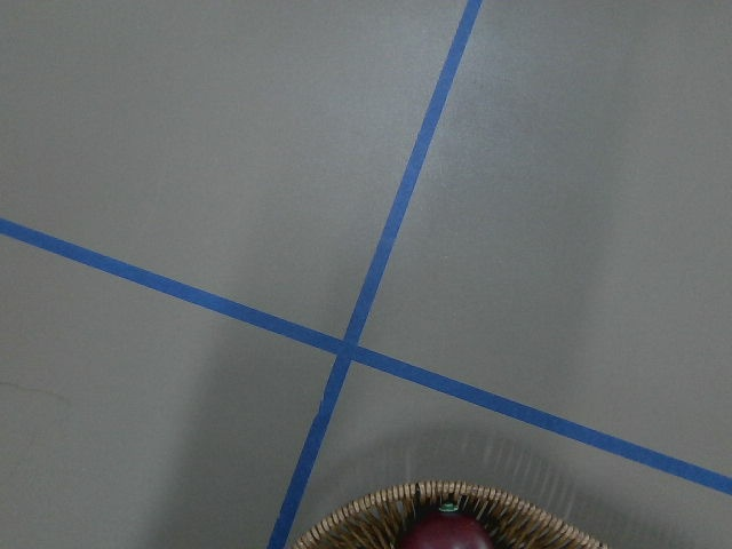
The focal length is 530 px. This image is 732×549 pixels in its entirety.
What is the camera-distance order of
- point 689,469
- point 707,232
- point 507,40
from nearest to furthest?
1. point 689,469
2. point 707,232
3. point 507,40

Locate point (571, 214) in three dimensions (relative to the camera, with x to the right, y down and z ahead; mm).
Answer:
(141, -40, 362)

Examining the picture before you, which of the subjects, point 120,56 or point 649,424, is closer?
point 649,424

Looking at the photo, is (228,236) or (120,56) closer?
(228,236)

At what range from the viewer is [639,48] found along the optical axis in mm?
385

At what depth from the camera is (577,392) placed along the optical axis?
0.341 meters

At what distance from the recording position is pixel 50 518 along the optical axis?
0.327 m

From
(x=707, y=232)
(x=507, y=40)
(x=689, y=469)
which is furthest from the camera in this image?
(x=507, y=40)

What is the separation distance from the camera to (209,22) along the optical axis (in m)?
0.388

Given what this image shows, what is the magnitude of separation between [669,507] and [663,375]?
0.081 metres

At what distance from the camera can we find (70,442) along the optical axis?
33.6cm

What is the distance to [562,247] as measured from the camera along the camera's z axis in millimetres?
359

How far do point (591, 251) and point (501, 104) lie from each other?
4.77 inches

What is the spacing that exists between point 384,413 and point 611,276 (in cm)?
17.7

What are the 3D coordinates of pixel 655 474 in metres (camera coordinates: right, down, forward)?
(0.183, 0.127, 0.332)

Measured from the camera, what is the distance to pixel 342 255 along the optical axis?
357 millimetres

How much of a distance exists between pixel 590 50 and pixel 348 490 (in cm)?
35.0

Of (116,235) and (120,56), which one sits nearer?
(116,235)

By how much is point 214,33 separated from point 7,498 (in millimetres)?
342

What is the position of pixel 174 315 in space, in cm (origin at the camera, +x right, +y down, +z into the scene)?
(-12.7, 2.8, 35.0)

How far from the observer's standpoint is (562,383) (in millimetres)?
343

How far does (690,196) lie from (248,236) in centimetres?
30.6

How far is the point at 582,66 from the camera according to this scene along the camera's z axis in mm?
382
